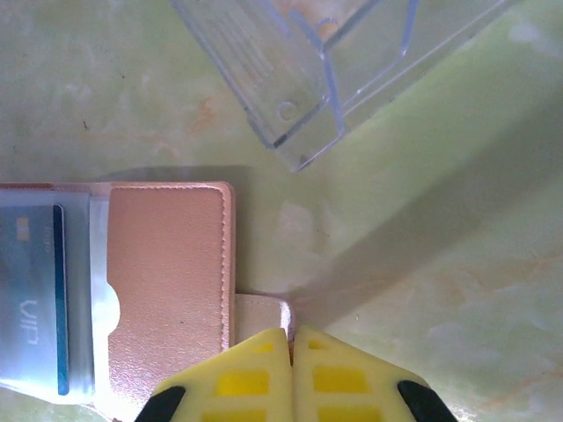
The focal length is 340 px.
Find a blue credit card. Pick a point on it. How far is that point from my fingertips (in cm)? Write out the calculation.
Where the fingertips would meet: at (290, 345), depth ~ 9.3 cm
Blue credit card: at (33, 330), depth ~ 15.7 cm
Forward = object depth - fingertip depth = 15.7 - 9.3 = 6.4 cm
Right of the fingertips ~ -11.8 cm
Down from the fingertips ~ 1.9 cm
Straight-line distance = sqrt(forward**2 + right**2 + down**2) = sqrt(6.4**2 + (-11.8)**2 + 1.9**2) = 13.6 cm
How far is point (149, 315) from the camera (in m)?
0.138
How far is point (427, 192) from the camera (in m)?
0.105
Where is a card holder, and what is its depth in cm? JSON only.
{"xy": [159, 248], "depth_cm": 13.7}
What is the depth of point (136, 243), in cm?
14.1
